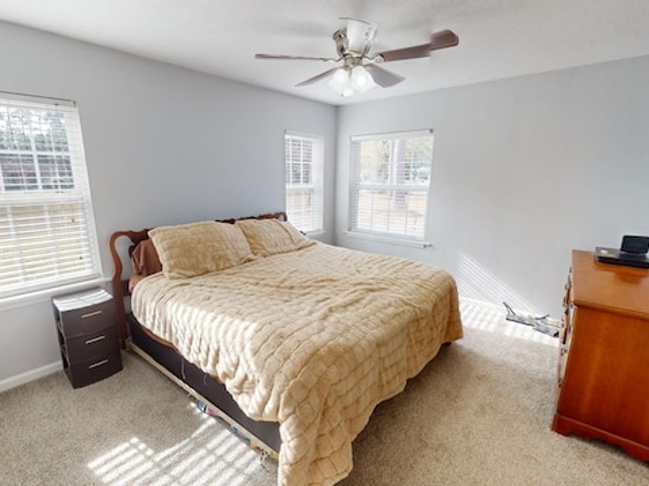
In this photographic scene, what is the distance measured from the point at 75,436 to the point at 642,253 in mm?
3795

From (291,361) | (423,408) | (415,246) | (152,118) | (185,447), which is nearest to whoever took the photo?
(291,361)

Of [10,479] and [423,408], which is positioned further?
[423,408]

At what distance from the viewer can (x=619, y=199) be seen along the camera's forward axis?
9.29 ft

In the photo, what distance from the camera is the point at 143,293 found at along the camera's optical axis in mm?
2246

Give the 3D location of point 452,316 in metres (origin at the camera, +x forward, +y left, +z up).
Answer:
(2.64, -0.99, -0.58)

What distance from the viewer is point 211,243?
2.64 m

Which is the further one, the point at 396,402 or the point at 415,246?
the point at 415,246

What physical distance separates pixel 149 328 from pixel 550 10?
3.09 metres

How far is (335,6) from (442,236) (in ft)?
8.79

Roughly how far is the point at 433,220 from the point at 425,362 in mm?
2022

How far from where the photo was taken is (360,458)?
1.69m

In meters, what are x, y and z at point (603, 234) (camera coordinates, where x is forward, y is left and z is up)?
(2.94, -2.36, 0.07)

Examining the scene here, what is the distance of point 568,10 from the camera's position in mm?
1878

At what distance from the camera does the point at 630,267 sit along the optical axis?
234cm

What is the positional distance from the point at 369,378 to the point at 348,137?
3408 mm

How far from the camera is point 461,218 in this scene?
11.9ft

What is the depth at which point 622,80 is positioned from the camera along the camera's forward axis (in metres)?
2.71

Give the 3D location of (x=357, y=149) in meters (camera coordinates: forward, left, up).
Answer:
(4.35, -0.42, 1.24)

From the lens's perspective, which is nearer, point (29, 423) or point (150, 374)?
point (29, 423)

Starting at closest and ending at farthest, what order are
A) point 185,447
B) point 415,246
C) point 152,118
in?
point 185,447
point 152,118
point 415,246

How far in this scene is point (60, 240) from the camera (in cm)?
224

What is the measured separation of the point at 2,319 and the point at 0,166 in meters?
0.99
